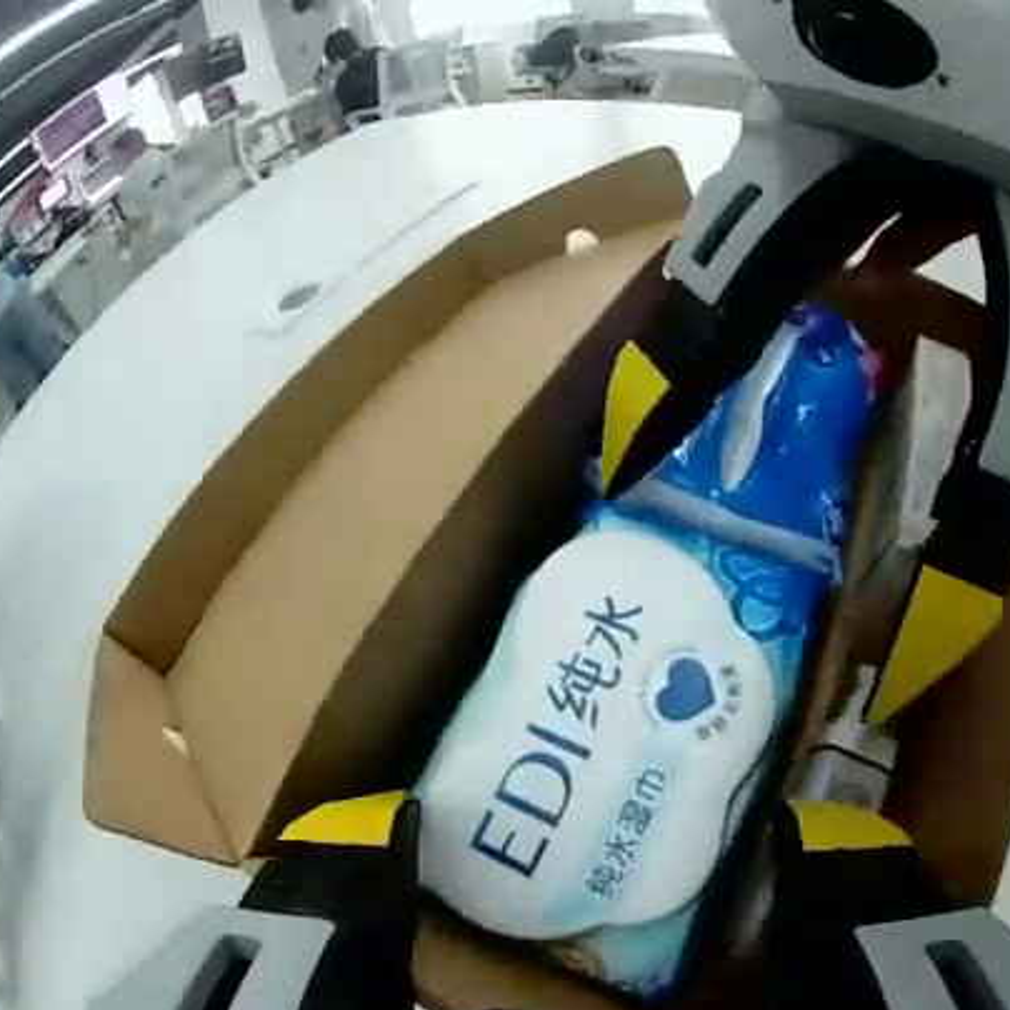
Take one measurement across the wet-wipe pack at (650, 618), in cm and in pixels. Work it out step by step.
Real span: about 7.9 cm
Edge pixels: (537, 570), (799, 682)
Span in the image = sqrt((799 - 537)^2 + (682 - 570)^2) = 285 px
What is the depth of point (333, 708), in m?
0.11
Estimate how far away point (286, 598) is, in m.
0.15
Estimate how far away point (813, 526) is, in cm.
16.4
